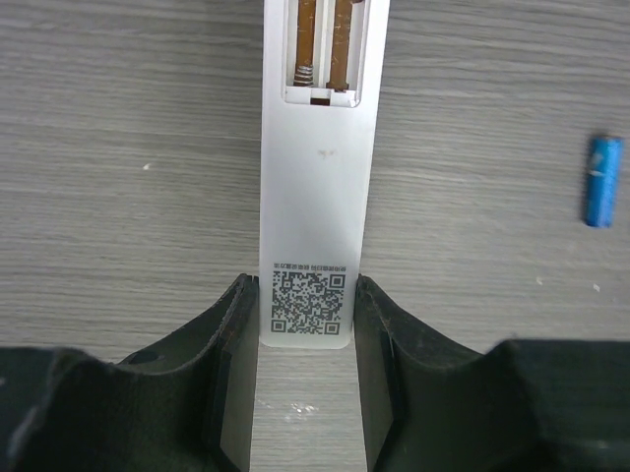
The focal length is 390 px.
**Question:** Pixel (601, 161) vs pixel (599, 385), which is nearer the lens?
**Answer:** pixel (599, 385)

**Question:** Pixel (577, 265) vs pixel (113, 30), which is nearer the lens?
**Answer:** pixel (113, 30)

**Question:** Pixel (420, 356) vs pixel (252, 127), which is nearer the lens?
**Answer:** pixel (420, 356)

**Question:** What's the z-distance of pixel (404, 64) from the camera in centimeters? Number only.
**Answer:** 16.2

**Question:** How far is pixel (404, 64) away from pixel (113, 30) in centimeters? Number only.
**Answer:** 11.8

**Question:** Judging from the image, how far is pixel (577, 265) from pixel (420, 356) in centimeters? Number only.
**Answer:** 17.6

